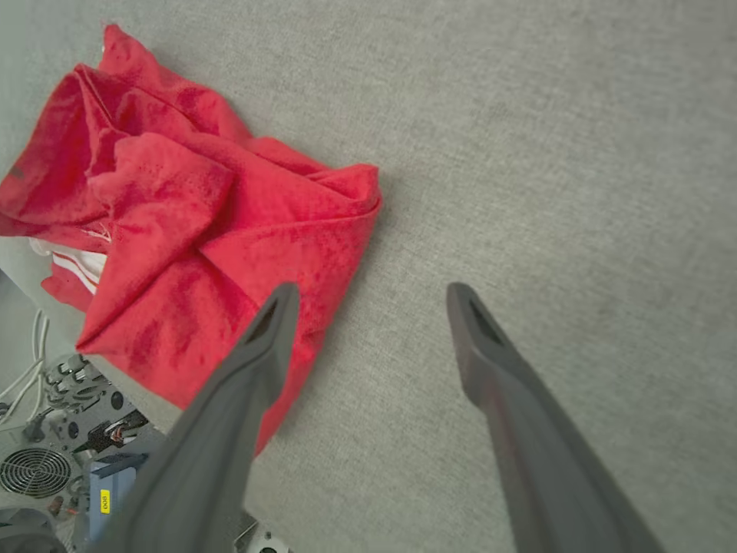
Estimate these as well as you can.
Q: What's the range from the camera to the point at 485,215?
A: 6.6 inches
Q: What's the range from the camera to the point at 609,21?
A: 6.2 inches
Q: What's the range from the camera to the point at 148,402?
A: 10.1 inches
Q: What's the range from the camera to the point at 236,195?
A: 6.9 inches
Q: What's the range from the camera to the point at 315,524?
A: 8.0 inches
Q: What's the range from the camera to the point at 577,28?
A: 6.4 inches
